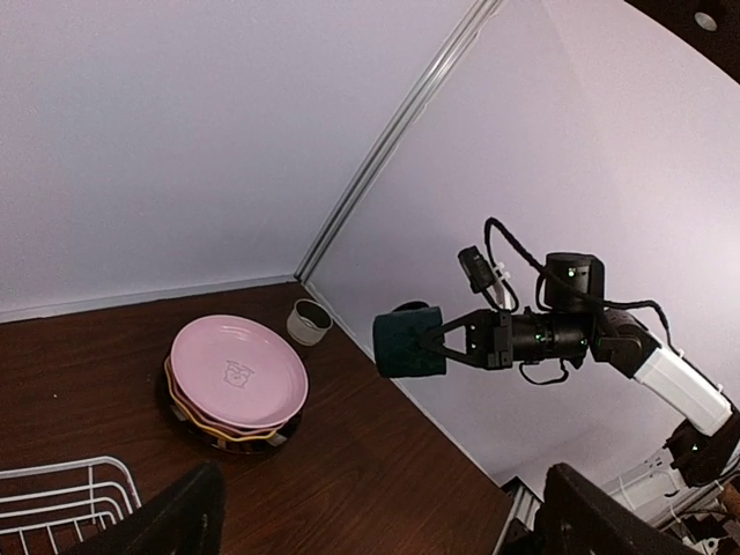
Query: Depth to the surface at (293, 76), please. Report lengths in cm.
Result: It's roughly 53.5 centimeters from the lens.
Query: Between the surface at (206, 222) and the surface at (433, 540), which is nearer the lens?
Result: the surface at (433, 540)
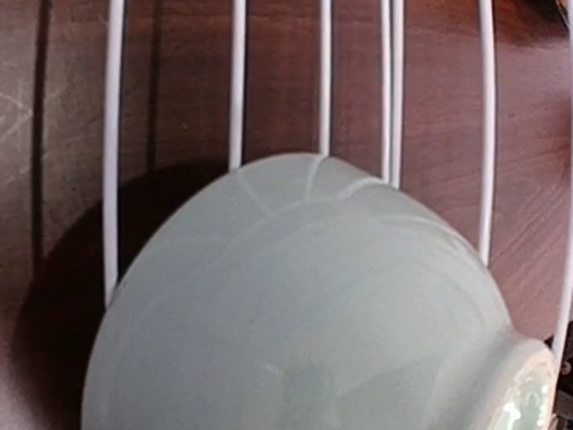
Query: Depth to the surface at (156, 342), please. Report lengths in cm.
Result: It's roughly 8.7 centimeters from the lens.
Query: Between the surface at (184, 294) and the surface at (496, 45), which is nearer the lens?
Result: the surface at (184, 294)
